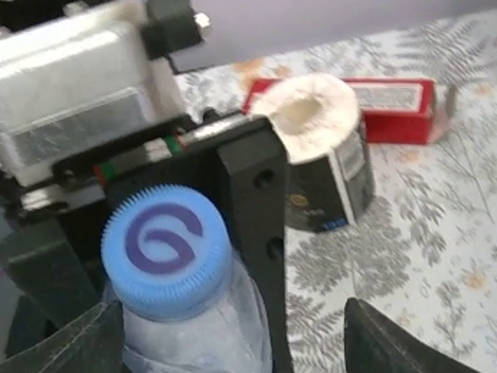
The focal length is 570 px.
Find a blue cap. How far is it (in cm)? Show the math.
Location: (166, 248)
Endpoints: (109, 280), (224, 223)
Span in the image = sqrt((224 - 109)**2 + (280 - 223)**2) = 128 px
Actual span ~ 3.1 cm
Depth = focal length * actual span / span in the image = 570 * 3.1 / 128 = 13.8 cm
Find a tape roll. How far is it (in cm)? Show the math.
Location: (313, 111)
Endpoints: (295, 77), (342, 226)
Span in the image = sqrt((342 - 295)**2 + (226 - 77)**2) = 156 px
Actual span ~ 13.5 cm
Depth = focal length * actual span / span in the image = 570 * 13.5 / 156 = 49.3 cm
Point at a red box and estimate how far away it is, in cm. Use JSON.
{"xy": [402, 114], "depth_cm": 52.2}
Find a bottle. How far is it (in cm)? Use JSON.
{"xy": [195, 316], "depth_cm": 14.4}
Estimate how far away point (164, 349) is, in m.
0.164
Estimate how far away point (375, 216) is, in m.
0.512
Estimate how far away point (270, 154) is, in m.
0.185
